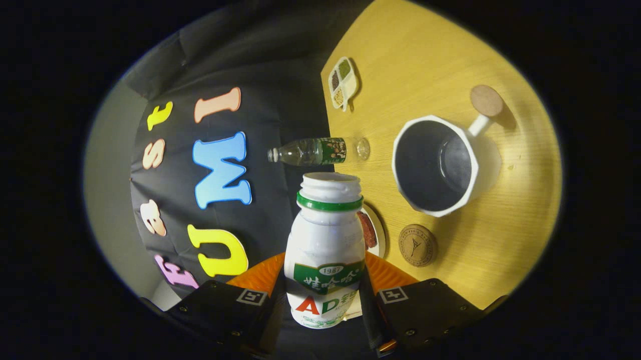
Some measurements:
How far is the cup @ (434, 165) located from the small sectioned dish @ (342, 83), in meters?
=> Approx. 0.391 metres.
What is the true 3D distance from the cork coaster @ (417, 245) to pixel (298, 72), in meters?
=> Approx. 0.903 metres.
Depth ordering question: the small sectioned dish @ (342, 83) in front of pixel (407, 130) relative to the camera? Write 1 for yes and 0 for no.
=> 0
